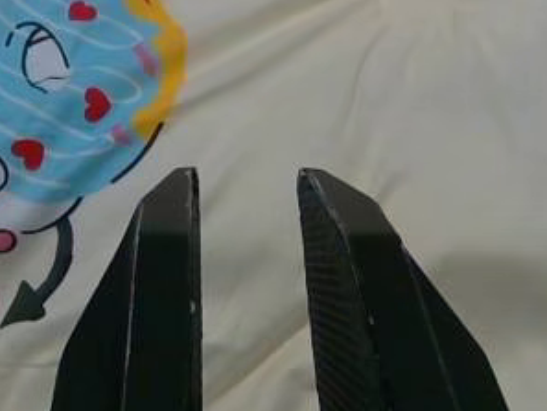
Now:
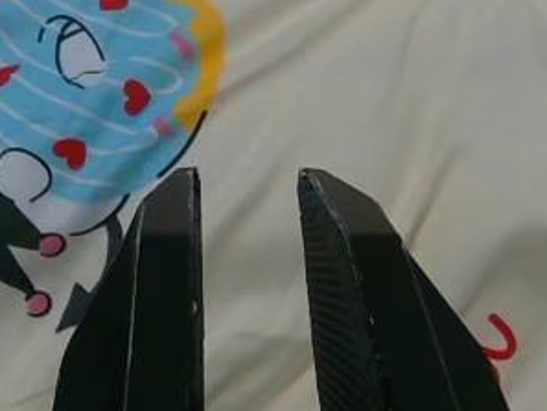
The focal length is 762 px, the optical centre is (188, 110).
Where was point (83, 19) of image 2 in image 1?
[52, 27]
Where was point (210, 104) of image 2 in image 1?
[167, 116]
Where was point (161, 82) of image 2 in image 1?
[121, 92]
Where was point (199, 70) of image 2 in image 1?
[159, 84]
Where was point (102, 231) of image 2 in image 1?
[52, 231]
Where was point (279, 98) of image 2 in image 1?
[233, 116]
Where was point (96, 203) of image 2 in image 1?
[50, 204]
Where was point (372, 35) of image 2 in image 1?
[327, 64]
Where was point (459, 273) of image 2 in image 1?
hidden
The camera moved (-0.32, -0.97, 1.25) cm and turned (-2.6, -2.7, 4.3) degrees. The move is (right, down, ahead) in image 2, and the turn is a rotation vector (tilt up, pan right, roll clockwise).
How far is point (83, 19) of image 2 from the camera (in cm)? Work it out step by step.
Match in image 1: (52, 27)
Lens distortion: small
Corrected for the turn = (52, 27) rotated by (2.6, 2.7, -4.3) degrees = (81, 2)
Parallax in y = 2 − 19 = -17 px
Pixels from centre = 2 − 110 = -108 px
Depth = (focal length × move down − pixels from centre × move ahead) ÷ parallax = (762 × (-0.97) − (-108) × 1.25) ÷ (-17) = (-739.14 − (-135)) ÷ (-17) = -604.14 ÷ (-17) = 35.5 cm
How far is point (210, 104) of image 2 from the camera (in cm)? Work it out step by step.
Match in image 1: (167, 116)
Lens distortion: small
Corrected for the turn = (167, 116) rotated by (2.6, 2.7, -4.3) degrees = (202, 82)
Parallax in y = 82 − 104 = -22 px
Pixels from centre = 82 − 110 = -28 px
Depth = (focal length × move down − pixels from centre × move ahead) ÷ parallax = (762 × (-0.97) − (-28) × 1.25) ÷ (-22) = (-739.14 − (-35)) ÷ (-22) = -704.14 ÷ (-22) = 32.0 cm
